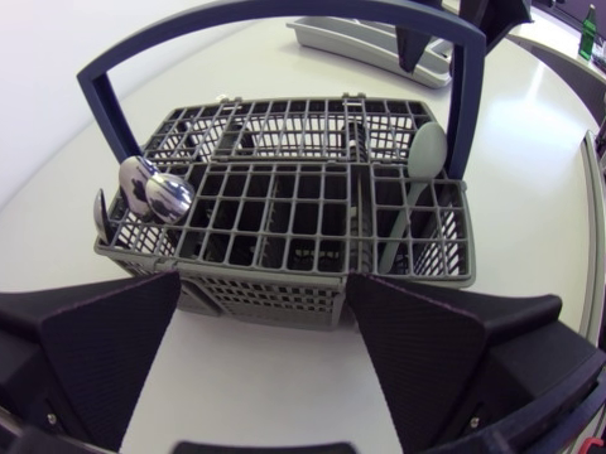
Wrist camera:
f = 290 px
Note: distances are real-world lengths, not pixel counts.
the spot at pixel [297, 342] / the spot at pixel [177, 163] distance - 16.6 cm
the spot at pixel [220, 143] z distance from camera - 17.8 cm
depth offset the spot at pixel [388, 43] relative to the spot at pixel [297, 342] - 23.6 cm
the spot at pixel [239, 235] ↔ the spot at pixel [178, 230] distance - 3.5 cm
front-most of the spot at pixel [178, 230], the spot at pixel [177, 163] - the spot at pixel [178, 230]
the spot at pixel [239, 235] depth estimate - 14.3 cm
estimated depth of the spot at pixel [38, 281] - 26.0 cm
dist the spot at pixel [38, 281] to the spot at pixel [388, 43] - 71.7 cm
